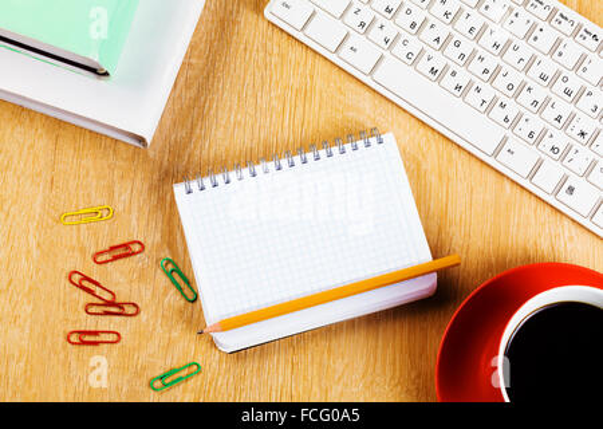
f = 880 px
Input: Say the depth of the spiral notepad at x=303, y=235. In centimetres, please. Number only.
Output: 56.9
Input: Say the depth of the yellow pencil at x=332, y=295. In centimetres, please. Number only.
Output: 55.4
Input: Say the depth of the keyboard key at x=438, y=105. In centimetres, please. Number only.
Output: 58.1
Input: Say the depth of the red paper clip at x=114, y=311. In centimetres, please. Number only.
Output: 56.3
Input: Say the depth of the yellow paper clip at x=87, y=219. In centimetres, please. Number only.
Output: 57.1
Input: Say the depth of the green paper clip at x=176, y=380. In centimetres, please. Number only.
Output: 56.1
